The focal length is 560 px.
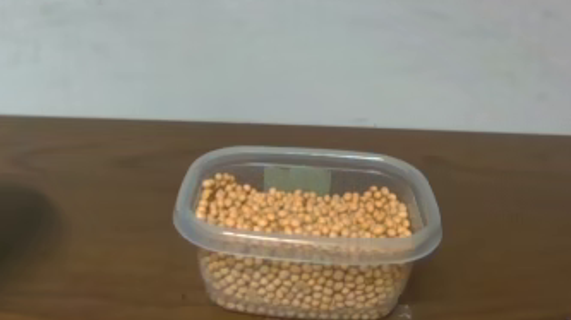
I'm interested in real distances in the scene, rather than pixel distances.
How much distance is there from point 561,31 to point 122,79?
18.02 inches

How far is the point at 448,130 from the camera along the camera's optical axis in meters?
0.63

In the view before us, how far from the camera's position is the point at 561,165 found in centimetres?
56.8

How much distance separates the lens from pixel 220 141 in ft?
1.90

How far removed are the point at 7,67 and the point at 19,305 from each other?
1.106 ft

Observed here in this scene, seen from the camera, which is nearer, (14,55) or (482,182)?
(482,182)

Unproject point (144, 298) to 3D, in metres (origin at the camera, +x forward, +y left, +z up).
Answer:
(0.356, 0.092, -0.091)

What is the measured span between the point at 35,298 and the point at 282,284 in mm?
164

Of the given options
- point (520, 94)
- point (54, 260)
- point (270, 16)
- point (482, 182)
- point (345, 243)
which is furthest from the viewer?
point (520, 94)

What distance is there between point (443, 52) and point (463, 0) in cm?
5.3

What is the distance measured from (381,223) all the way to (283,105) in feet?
0.93

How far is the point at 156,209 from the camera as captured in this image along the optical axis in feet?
1.49

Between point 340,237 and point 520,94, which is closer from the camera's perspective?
point 340,237

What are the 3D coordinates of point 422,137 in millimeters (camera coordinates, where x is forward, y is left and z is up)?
(610, -147, 23)

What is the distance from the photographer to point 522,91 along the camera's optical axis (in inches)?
24.21

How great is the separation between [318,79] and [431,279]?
28.1 cm

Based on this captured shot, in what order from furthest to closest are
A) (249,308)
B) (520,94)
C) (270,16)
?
(520,94) > (270,16) > (249,308)

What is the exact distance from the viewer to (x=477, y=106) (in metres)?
0.62

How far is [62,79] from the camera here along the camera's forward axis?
597mm

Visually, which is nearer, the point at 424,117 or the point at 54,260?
the point at 54,260

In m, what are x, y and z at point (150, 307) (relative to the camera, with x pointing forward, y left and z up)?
(0.350, 0.087, -0.095)

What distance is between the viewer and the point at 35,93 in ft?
1.98

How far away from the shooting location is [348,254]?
299 millimetres
